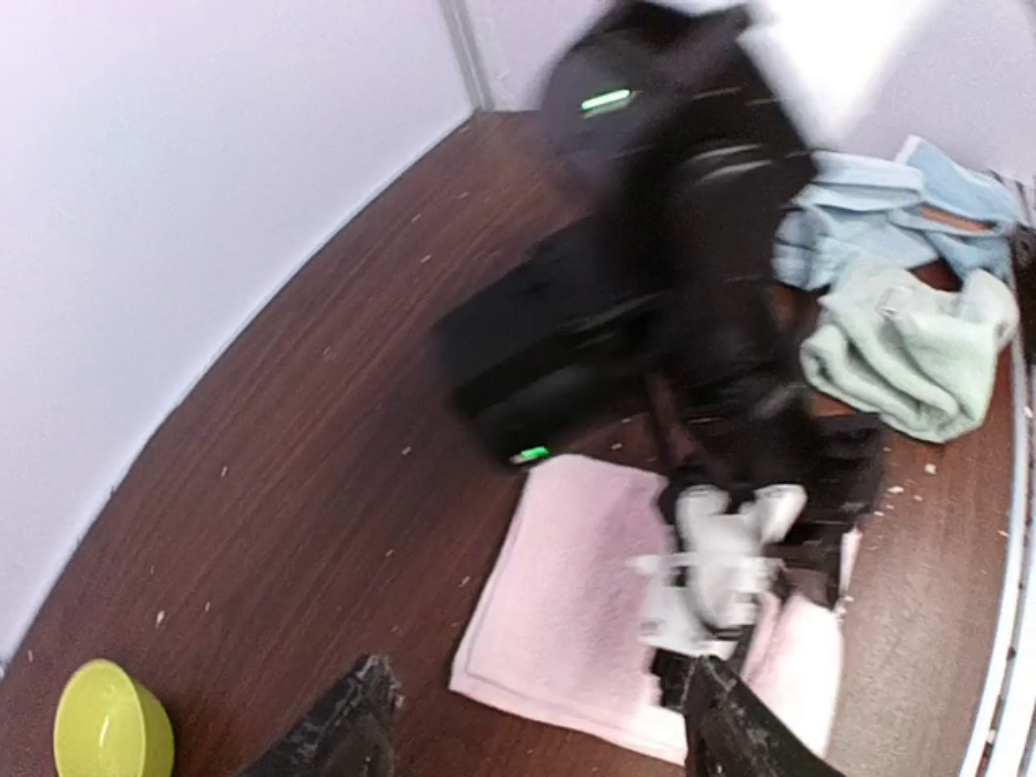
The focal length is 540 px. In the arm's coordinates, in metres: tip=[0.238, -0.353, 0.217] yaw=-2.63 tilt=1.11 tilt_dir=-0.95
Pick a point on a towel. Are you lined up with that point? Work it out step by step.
Towel: pixel (904, 348)
Going straight down, the gripper lands at: (619, 740)
Offset right in the picture ≈ 0.218 m
Offset up in the picture ≈ 0.207 m
Picture right, in the arm's axes = (cos(yaw), sin(yaw)) = (cos(-2.63), sin(-2.63)) = (-0.872, -0.490)
Picture up, in the arm's axes = (-sin(yaw), cos(yaw)) = (0.490, -0.872)
Move = offset right × picture right + offset up × picture up = 0.218 × (-0.872, -0.490) + 0.207 × (0.490, -0.872) = (-0.089, -0.287) m
Target = tip + move = (0.238, -0.353) + (-0.089, -0.287) = (0.149, -0.640) m
Distance to move = √((-0.089)² + (-0.287)²) = 0.300 m
Lined up (within 0.02 m)? 0.300 ≥ 0.02, so no
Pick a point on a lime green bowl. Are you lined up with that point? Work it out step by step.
Lime green bowl: pixel (114, 732)
Going straight down, the gripper lands at: (619, 740)
Offset right in the picture ≈ -0.365 m
Offset up in the picture ≈ -0.038 m
Picture right, in the arm's axes = (cos(yaw), sin(yaw)) = (cos(-2.63), sin(-2.63)) = (-0.872, -0.490)
Picture up, in the arm's axes = (-sin(yaw), cos(yaw)) = (0.490, -0.872)
Move = offset right × picture right + offset up × picture up = -0.365 × (-0.872, -0.490) + (-0.038) × (0.490, -0.872) = (0.300, 0.212) m
Target = tip + move = (0.238, -0.353) + (0.300, 0.212) = (0.538, -0.141) m
Distance to move = √(0.300² + 0.212²) = 0.367 m
Lined up (within 0.02 m)? 0.367 ≥ 0.02, so no
